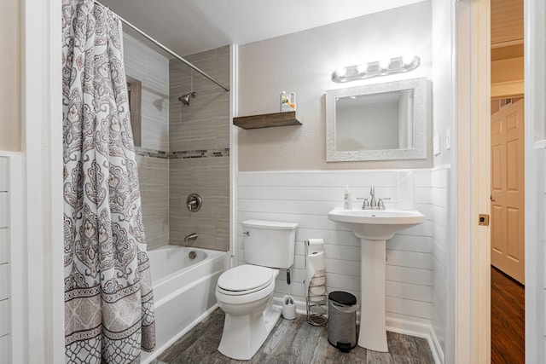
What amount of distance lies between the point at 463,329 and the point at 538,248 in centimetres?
86

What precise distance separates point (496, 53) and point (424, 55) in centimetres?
138

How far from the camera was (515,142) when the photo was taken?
253 cm

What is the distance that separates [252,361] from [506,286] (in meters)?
2.67

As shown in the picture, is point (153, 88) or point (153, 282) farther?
point (153, 88)

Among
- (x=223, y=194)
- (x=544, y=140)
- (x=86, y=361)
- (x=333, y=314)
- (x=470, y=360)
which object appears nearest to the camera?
(x=544, y=140)

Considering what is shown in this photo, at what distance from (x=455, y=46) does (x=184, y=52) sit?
2.22 meters

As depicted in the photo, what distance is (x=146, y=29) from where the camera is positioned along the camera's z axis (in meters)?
2.07

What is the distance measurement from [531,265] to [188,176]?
7.71 ft

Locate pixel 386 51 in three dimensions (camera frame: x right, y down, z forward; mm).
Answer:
(843, -966, 1812)

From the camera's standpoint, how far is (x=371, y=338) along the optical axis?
1550 millimetres

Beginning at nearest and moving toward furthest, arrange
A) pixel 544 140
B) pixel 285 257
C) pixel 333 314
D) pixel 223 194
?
pixel 544 140
pixel 333 314
pixel 285 257
pixel 223 194

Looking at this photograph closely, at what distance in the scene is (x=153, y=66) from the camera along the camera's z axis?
2.35m

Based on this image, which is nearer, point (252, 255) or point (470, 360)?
point (470, 360)

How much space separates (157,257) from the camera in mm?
2248

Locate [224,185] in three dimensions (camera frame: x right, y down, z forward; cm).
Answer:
(-44, 3, 226)

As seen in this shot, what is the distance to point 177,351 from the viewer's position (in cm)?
153

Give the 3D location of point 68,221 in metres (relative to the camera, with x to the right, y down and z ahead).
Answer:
(-0.76, 0.15, 0.92)

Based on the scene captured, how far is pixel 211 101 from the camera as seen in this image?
7.59ft

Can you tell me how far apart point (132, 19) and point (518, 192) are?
13.0ft

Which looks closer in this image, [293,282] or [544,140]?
[544,140]

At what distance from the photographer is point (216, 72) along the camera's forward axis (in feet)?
7.59

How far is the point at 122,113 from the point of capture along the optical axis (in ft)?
3.61
